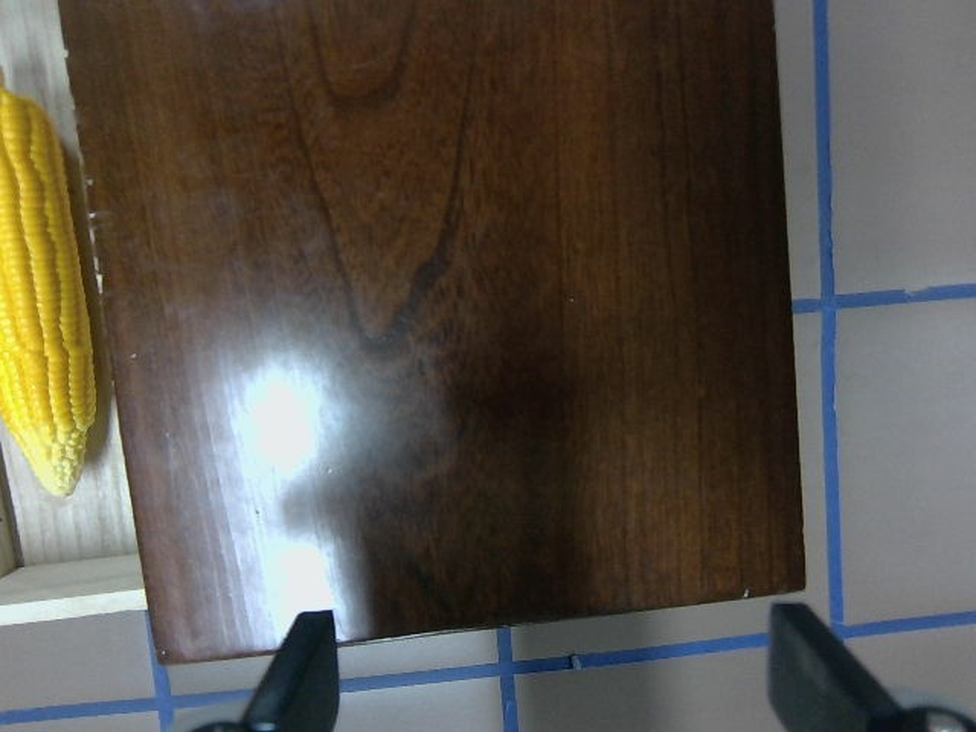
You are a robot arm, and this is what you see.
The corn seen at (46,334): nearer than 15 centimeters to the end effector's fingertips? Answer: no
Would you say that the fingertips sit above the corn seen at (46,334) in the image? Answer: no
